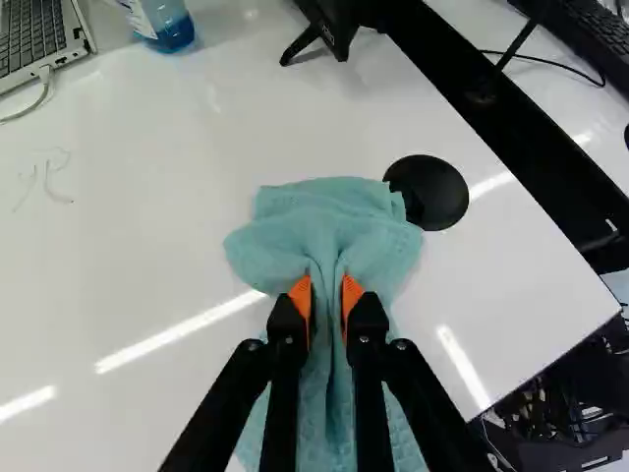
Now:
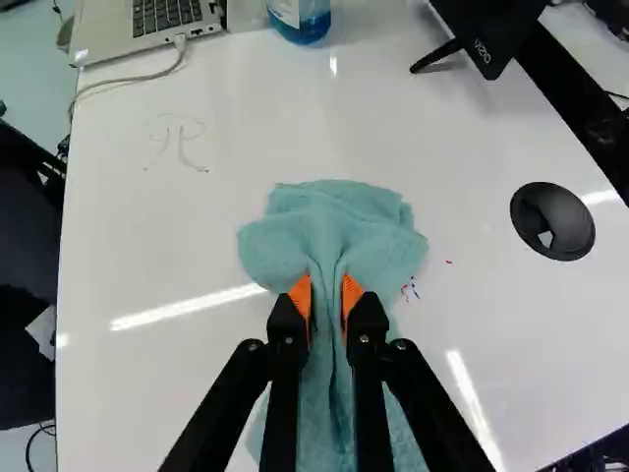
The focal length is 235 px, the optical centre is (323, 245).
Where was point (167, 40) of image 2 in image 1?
[32, 75]
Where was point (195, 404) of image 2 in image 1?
[77, 442]
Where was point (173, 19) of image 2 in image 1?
[38, 51]
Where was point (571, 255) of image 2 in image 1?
[444, 222]
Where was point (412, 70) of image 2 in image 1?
[282, 63]
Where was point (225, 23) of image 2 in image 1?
[89, 46]
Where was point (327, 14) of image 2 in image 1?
[186, 19]
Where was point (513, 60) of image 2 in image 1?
[381, 37]
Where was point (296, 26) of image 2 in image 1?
[154, 36]
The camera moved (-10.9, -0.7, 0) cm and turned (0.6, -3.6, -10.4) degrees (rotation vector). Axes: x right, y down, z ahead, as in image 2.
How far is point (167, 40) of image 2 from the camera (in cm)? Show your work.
In image 1: (32, 75)
Lens distortion: too large to triangulate
Estimated depth ~ 32.4 cm
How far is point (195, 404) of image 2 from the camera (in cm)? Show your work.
In image 1: (77, 442)
Lens distortion: too large to triangulate
Estimated depth ~ 19.3 cm
